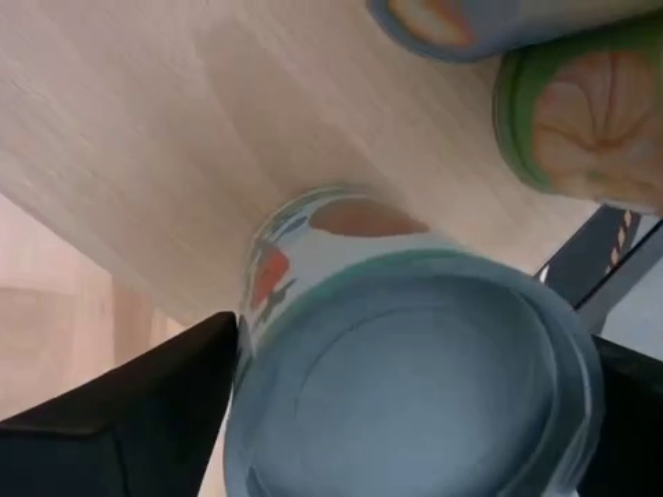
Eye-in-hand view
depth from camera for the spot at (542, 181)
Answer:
0.155 meters
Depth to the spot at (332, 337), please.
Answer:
0.077 meters
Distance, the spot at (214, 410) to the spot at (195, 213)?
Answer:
0.076 meters
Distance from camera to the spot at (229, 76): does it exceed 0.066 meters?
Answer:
Yep
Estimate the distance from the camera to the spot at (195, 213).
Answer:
0.149 meters
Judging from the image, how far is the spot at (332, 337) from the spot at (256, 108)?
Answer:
0.094 meters
